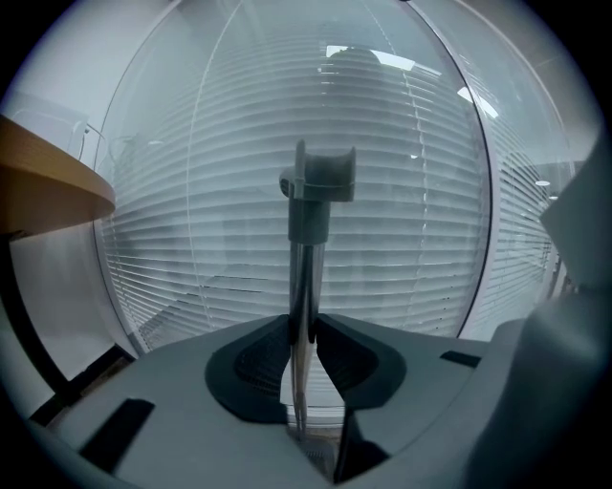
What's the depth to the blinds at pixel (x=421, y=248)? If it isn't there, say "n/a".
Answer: approximately 18.1 cm
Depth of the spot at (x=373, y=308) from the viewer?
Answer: approximately 20.4 cm
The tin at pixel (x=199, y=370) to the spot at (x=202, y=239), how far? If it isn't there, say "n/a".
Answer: n/a
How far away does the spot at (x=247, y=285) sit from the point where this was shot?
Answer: approximately 20.4 cm
